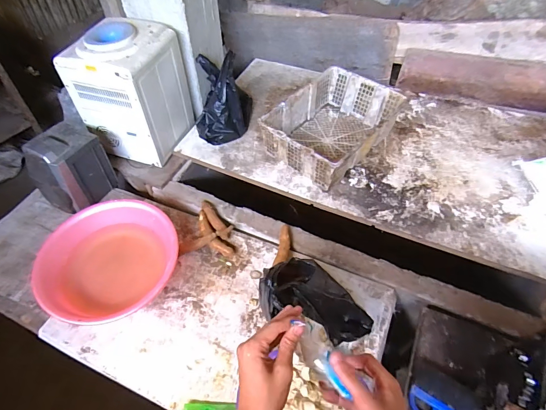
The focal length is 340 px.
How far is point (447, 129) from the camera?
146.8 centimetres

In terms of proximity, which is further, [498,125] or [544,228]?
[498,125]

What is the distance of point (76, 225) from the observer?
3.450 ft

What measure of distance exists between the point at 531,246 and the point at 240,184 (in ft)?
3.276

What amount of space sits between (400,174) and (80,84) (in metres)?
1.179

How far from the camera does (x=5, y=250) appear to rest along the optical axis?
1.106m

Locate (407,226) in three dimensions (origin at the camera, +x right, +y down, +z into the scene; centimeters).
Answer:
(43.4, 7.0, 116.5)

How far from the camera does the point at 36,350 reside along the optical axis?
1.513 meters

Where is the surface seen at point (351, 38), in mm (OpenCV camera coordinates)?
(343, -739, 1557)

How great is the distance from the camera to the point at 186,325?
0.967 metres

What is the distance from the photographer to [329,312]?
0.835 m

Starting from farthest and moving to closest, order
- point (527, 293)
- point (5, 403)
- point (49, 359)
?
point (49, 359) → point (5, 403) → point (527, 293)

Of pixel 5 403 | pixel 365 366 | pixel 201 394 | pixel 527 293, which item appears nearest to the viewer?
pixel 365 366

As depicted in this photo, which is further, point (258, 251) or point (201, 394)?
point (258, 251)

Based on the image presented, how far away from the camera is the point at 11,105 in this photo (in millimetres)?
2054

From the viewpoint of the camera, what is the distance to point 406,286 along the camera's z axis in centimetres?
105.4

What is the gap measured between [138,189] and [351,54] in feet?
3.725

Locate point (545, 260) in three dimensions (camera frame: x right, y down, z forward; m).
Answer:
(0.809, 0.166, 1.110)

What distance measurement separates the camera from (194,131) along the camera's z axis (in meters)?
1.424

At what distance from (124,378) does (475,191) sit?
1.269 m

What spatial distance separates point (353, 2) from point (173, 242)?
214.0 cm

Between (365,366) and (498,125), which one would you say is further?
(498,125)

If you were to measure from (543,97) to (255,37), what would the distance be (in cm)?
126.1
